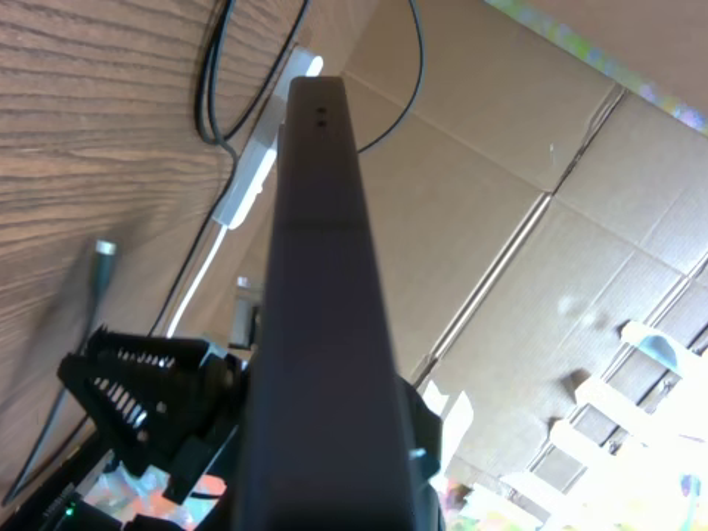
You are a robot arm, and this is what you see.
Q: the camera and the spot at column 216, row 280 more than 20 inches apart?
A: yep
Q: Distance of the spot at column 415, row 139 from the lens? Use inches. Answer in a sentence.
A: I'd estimate 35.2 inches.
Q: Order the spot at column 692, row 33 and the spot at column 404, row 133 by distance to the camera: which is closest? Answer in a sentence.
A: The spot at column 692, row 33 is the nearer one.
